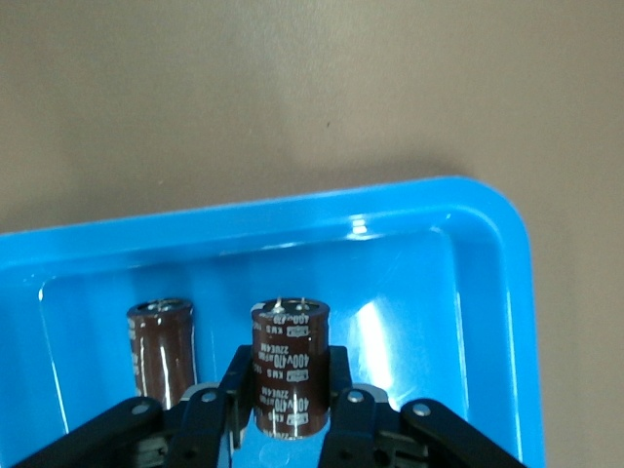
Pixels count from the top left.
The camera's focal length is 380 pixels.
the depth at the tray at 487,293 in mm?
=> 181
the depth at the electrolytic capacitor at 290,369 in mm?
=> 132
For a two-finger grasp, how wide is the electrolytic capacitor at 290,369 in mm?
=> 27
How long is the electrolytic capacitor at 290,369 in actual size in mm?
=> 50
